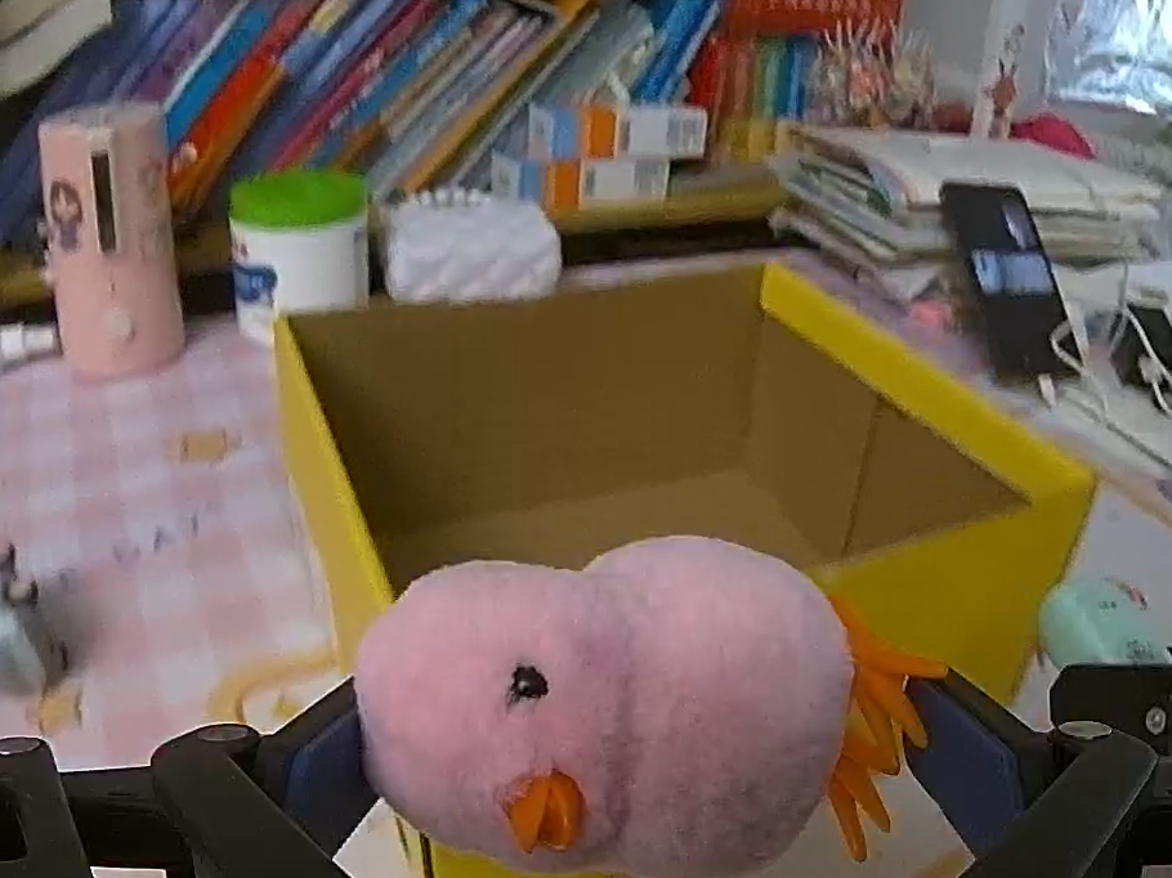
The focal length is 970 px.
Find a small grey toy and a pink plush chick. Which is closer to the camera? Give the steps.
Small grey toy: pixel (0, 630), depth ≈ 30.3 cm
Pink plush chick: pixel (609, 706), depth ≈ 11.5 cm
Comparison: 11.5 < 30.3
Closer to the camera: pink plush chick
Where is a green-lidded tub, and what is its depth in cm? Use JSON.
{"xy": [303, 249], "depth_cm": 56.3}
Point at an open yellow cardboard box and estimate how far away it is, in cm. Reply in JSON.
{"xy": [979, 577], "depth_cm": 30.2}
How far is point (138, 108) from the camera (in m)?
0.511
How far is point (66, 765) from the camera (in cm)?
29.7
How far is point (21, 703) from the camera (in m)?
0.316
